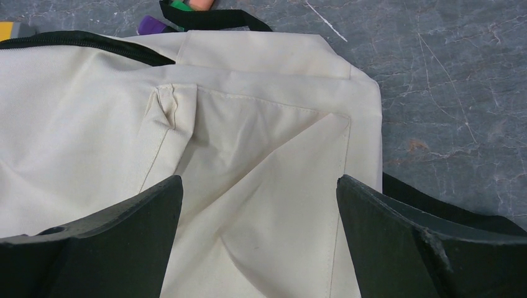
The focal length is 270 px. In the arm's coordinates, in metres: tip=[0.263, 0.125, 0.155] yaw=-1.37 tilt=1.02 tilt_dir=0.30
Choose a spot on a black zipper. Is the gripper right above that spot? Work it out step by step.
Black zipper: at (79, 38)
Going straight down, the gripper lands at: (276, 181)
Gap right in the picture: about -0.166 m
Gap up in the picture: about 0.124 m
Picture right, in the arm's axes = (cos(yaw), sin(yaw)) = (cos(-1.37), sin(-1.37)) = (0.199, -0.980)
Picture up, in the arm's axes = (-sin(yaw), cos(yaw)) = (0.980, 0.199)
Move = gap right * picture right + gap up * picture up = -0.166 * (0.199, -0.980) + 0.124 * (0.980, 0.199) = (0.088, 0.187) m
New position = tip + move = (0.263, 0.125) + (0.088, 0.187) = (0.351, 0.312) m
Distance to move = sqrt(0.088^2 + 0.187^2) = 0.207 m
Lined up (within 0.02 m)? 0.207 >= 0.02, so no
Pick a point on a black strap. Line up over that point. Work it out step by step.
Black strap: at (224, 18)
Going straight down, the gripper lands at: (276, 181)
Gap right in the picture: about -0.063 m
Gap up in the picture: about 0.185 m
Picture right, in the arm's axes = (cos(yaw), sin(yaw)) = (cos(-1.37), sin(-1.37)) = (0.199, -0.980)
Picture up, in the arm's axes = (-sin(yaw), cos(yaw)) = (0.980, 0.199)
Move = gap right * picture right + gap up * picture up = -0.063 * (0.199, -0.980) + 0.185 * (0.980, 0.199) = (0.169, 0.099) m
New position = tip + move = (0.263, 0.125) + (0.169, 0.099) = (0.432, 0.224) m
Distance to move = sqrt(0.169^2 + 0.099^2) = 0.196 m
Lined up to begin with (within 0.02 m)? 0.196 >= 0.02, so no
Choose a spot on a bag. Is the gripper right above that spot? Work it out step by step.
Bag: at (240, 111)
Going straight down, the gripper lands at: (276, 181)
Gap right in the picture: about -0.027 m
Gap up in the picture: about 0.058 m
Picture right, in the arm's axes = (cos(yaw), sin(yaw)) = (cos(-1.37), sin(-1.37)) = (0.199, -0.980)
Picture up, in the arm's axes = (-sin(yaw), cos(yaw)) = (0.980, 0.199)
Move = gap right * picture right + gap up * picture up = -0.027 * (0.199, -0.980) + 0.058 * (0.980, 0.199) = (0.051, 0.038) m
New position = tip + move = (0.263, 0.125) + (0.051, 0.038) = (0.314, 0.163) m
Distance to move = sqrt(0.051^2 + 0.038^2) = 0.064 m
Lined up (within 0.02 m)? 0.064 >= 0.02, so no
